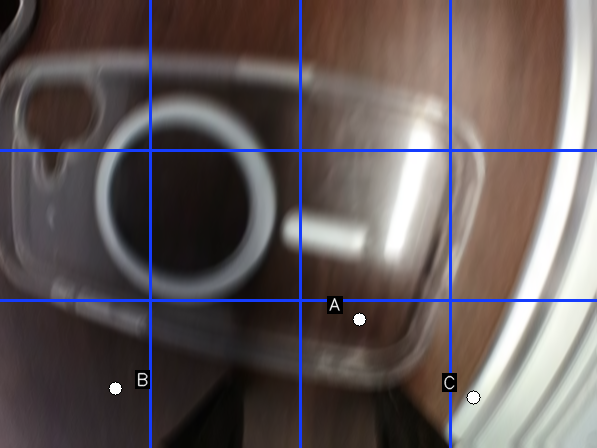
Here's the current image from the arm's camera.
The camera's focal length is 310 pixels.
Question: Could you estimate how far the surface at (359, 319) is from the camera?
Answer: 3.4 in.

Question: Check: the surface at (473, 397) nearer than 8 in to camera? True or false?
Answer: True.

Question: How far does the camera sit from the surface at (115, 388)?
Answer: 4.0 in.

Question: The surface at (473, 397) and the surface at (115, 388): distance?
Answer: 5.4 in.

